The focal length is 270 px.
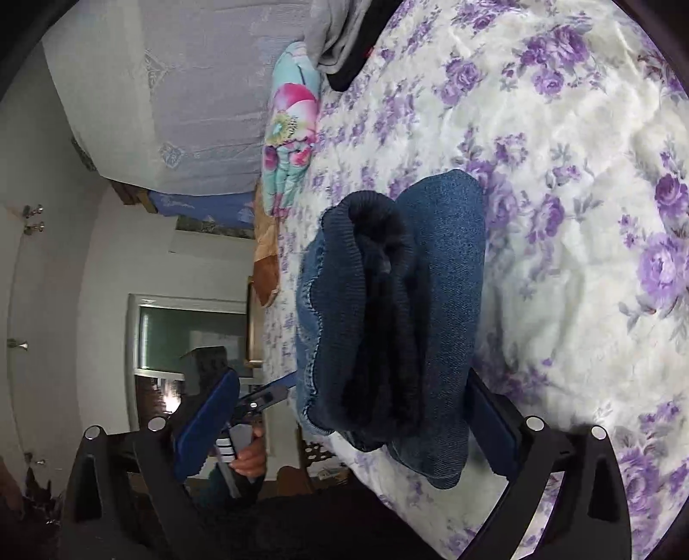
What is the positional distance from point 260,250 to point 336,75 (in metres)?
0.70

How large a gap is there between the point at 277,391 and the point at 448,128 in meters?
0.28

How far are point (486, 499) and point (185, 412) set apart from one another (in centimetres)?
13.9

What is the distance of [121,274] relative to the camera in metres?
1.49

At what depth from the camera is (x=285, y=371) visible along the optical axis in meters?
0.61

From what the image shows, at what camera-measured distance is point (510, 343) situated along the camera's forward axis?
0.10 m

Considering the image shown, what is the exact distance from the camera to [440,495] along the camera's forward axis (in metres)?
0.12

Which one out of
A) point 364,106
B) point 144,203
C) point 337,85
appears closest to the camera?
point 364,106

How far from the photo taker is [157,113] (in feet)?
2.08

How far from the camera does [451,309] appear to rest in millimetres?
91

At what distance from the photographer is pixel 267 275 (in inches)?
36.33

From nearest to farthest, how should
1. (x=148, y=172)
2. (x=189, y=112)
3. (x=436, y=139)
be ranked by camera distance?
(x=436, y=139), (x=189, y=112), (x=148, y=172)

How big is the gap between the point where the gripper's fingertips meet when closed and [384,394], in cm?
3.4

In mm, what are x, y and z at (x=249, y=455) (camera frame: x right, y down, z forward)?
(-130, 216, 283)

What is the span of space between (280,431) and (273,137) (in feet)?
6.13

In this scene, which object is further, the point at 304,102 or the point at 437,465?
the point at 304,102

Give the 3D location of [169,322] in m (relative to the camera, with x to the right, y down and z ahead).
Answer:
(-1.364, 0.238, 1.689)

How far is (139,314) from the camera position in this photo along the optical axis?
5.148ft

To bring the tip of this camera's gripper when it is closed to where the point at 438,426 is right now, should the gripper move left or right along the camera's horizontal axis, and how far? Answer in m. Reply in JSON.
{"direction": "right", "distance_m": 0.035}

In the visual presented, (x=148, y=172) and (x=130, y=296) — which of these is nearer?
(x=148, y=172)

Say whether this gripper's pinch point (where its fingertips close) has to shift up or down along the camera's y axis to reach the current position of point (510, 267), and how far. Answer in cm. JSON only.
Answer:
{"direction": "up", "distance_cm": 4.7}

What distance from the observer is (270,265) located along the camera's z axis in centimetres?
89.6

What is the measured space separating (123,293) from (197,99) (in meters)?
1.60

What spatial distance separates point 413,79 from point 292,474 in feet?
3.76

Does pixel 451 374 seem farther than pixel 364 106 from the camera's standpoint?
No

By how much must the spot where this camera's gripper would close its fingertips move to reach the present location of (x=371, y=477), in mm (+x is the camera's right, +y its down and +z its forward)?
(23, 148, 86)

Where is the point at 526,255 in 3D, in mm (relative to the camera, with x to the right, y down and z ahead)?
(75, -15, 92)
